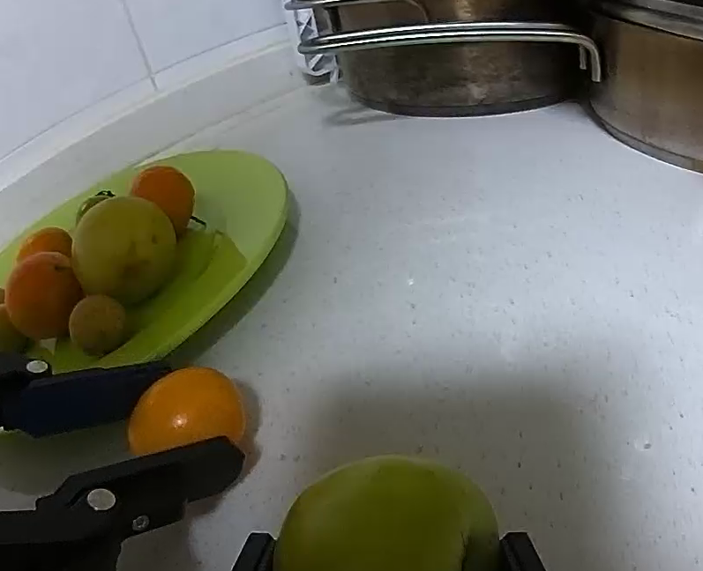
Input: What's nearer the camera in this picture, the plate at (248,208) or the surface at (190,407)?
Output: the surface at (190,407)
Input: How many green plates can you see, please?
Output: There is one green plate.
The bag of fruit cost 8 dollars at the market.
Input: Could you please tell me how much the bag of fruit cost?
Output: 8 dollars
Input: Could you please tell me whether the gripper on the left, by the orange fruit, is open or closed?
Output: It is open.
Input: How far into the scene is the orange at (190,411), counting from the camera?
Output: 148 millimetres
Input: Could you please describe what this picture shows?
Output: A white speckled countertop with a green plate of fruit on the left, metal pots at the back, and black grippers near an orange fruit and a green fruit in the foreground.
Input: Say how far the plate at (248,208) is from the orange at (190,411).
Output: 138 millimetres
